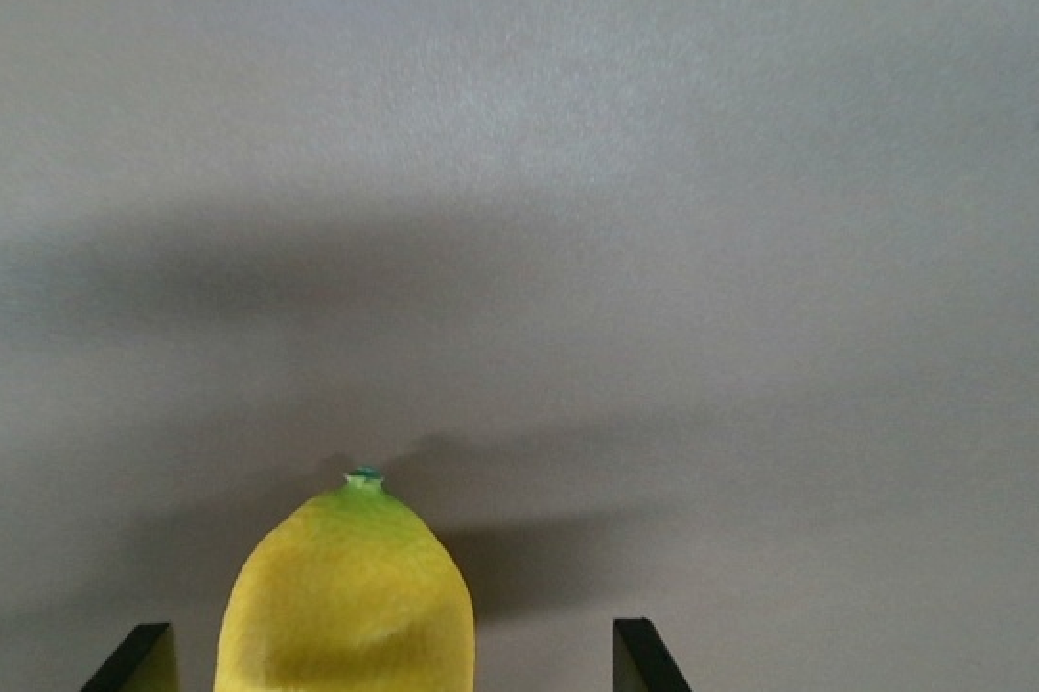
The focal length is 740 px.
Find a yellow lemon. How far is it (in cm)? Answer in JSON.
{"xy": [346, 666], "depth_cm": 14.5}
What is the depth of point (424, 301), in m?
0.184
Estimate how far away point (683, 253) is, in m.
0.183
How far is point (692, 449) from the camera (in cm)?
19.4
